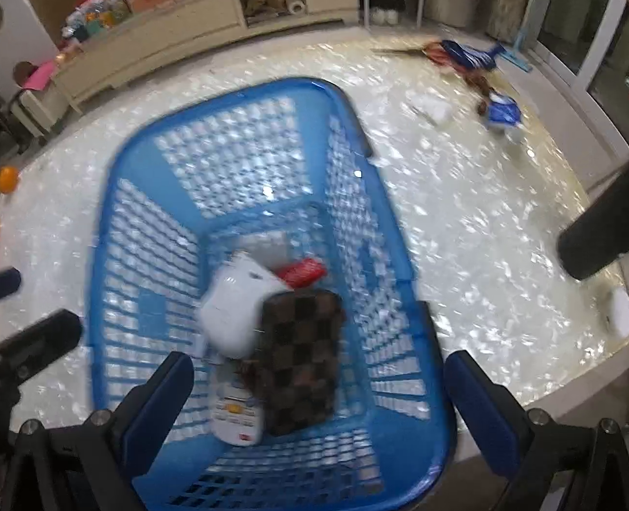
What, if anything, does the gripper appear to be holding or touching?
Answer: Possibly the basket's sides; contact is unclear.
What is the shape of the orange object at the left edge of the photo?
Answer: Roughly round
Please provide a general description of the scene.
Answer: A blue plastic basket holding several items, including a brown checkered pouch, a white object and something red, is seen from above. It is set against a pale, shiny covered surface, with dark gripper parts visible at the lower left and right. A cream-coloured piece of furniture and a glass door or window appear in the background.
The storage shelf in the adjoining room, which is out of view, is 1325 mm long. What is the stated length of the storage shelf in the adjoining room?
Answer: The storage shelf is stated to be 1325 mm long.
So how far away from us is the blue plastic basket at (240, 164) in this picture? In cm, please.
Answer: 26.7
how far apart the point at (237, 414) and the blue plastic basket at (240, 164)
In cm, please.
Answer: 22.7
